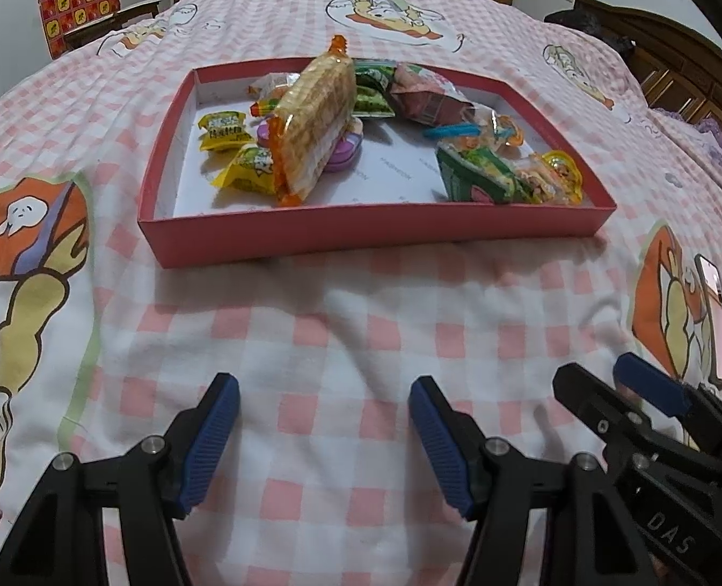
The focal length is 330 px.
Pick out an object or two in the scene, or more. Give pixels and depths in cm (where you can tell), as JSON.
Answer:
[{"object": "phone", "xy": [712, 317]}, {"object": "purple case", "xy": [344, 154], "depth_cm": 16.6}, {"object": "long orange cracker pack", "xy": [314, 119], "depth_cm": 12.8}, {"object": "dark headboard", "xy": [668, 57]}, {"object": "shallow red box", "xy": [367, 237], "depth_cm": 14.4}]

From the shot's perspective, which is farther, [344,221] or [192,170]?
[192,170]

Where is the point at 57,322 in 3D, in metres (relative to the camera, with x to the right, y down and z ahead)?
(-0.152, 0.015, 0.113)

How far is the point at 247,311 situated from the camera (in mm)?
134

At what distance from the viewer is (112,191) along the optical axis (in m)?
0.133

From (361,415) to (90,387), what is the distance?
0.398ft

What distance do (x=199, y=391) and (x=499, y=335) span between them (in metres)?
0.139

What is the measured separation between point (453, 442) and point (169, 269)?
13.8cm

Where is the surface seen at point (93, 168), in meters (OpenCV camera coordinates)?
(-0.154, -0.075, 0.135)

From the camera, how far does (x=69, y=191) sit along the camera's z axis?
0.132 meters

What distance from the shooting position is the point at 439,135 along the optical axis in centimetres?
20.1

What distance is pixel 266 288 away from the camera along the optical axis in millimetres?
141

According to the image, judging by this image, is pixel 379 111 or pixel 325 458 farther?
pixel 379 111

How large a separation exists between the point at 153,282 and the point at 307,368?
0.083 m

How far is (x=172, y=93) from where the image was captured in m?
0.206

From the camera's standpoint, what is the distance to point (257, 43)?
318 mm

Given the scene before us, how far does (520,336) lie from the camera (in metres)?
0.152
